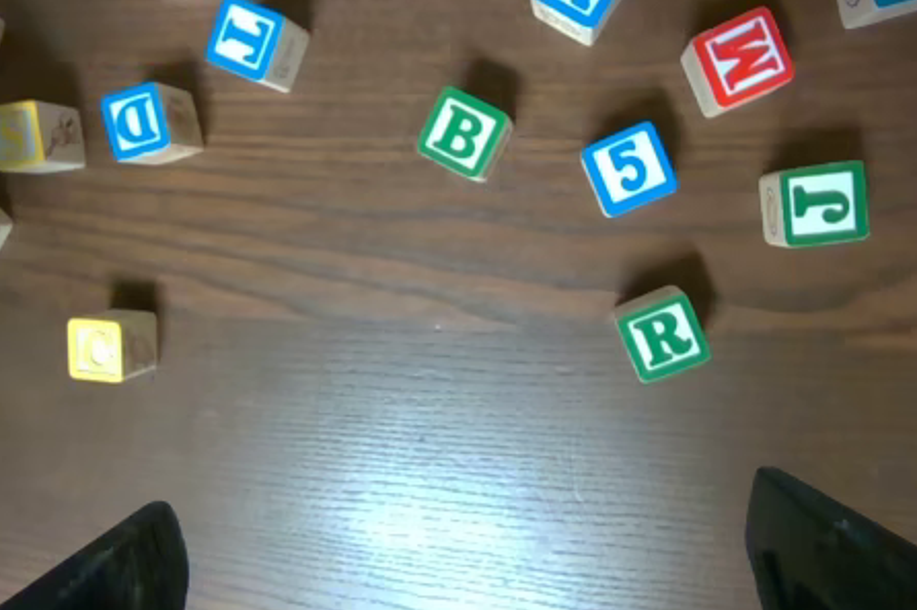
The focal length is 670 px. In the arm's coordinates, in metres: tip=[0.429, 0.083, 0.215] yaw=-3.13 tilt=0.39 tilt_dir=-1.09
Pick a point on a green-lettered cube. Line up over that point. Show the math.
Green-lettered cube: pixel (813, 198)
Spot straight below the gripper: (535, 334)
Offset right in the image ≈ 0.108 m
Offset up in the image ≈ 0.060 m
Image right, in the arm's axes = (cos(yaw), sin(yaw)) = (cos(-3.13), sin(-3.13)) = (-1.000, -0.012)
Image up, in the arm's axes = (-sin(yaw), cos(yaw)) = (0.012, -1.000)
Move = offset right × image right + offset up × image up = 0.108 × (-1.000, -0.012) + 0.060 × (0.012, -1.000) = (-0.107, -0.061) m
Goal = tip + move = (0.429, 0.083) + (-0.107, -0.061) = (0.322, 0.022) m
Distance to move = √((-0.107)² + (-0.061)²) = 0.123 m
Lined up before moving (within 0.02 m)? 0.123 ≥ 0.02, so no
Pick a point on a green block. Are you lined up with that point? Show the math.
Green block: pixel (658, 321)
Spot straight below the gripper: (535, 334)
Offset right in the image ≈ 0.052 m
Offset up in the image ≈ 0.010 m
Image right, in the arm's axes = (cos(yaw), sin(yaw)) = (cos(-3.13), sin(-3.13)) = (-1.000, -0.012)
Image up, in the arm's axes = (-sin(yaw), cos(yaw)) = (0.012, -1.000)
Move = offset right × image right + offset up × image up = 0.052 × (-1.000, -0.012) + 0.010 × (0.012, -1.000) = (-0.052, -0.011) m
Goal = tip + move = (0.429, 0.083) + (-0.052, -0.011) = (0.377, 0.072) m
Distance to move = √((-0.052)² + (-0.011)²) = 0.053 m
Lined up (within 0.02 m)? 0.053 ≥ 0.02, so no
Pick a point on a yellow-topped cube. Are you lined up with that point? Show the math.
Yellow-topped cube: pixel (31, 128)
Spot straight below the gripper: (535, 334)
Offset right in the image ≈ -0.237 m
Offset up in the image ≈ 0.098 m
Image right, in the arm's axes = (cos(yaw), sin(yaw)) = (cos(-3.13), sin(-3.13)) = (-1.000, -0.012)
Image up, in the arm's axes = (-sin(yaw), cos(yaw)) = (0.012, -1.000)
Move = offset right × image right + offset up × image up = -0.237 × (-1.000, -0.012) + 0.098 × (0.012, -1.000) = (0.238, -0.095) m
Goal = tip + move = (0.429, 0.083) + (0.238, -0.095) = (0.667, -0.012) m
Distance to move = √(0.238² + (-0.095)²) = 0.256 m
Lined up (within 0.02 m)? 0.256 ≥ 0.02, so no
